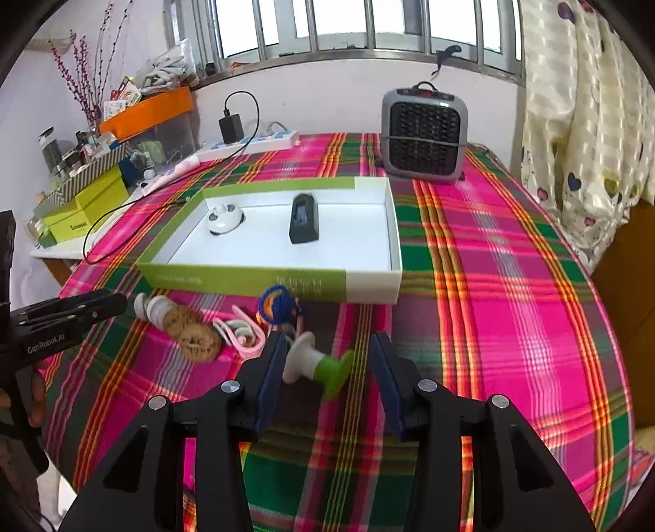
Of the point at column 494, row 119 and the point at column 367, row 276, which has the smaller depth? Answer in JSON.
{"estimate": "point at column 367, row 276"}
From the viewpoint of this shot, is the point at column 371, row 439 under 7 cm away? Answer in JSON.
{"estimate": false}
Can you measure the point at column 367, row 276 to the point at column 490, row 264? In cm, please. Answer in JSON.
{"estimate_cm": 13.6}
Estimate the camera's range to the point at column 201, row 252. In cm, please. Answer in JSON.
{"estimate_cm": 25.4}
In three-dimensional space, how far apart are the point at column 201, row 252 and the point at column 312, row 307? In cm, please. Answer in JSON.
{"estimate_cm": 15.0}
